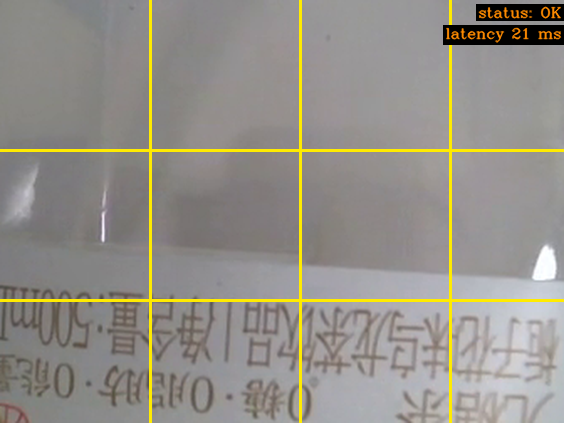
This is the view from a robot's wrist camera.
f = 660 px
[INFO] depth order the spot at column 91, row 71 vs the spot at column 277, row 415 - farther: the spot at column 91, row 71
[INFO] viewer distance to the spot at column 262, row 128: 6.4 inches
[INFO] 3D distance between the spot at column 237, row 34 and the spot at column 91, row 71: 1.4 inches
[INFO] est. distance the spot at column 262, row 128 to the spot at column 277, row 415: 4.5 inches
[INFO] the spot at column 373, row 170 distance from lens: 6.3 inches
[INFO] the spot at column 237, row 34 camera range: 6.6 inches
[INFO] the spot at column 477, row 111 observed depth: 6.4 inches
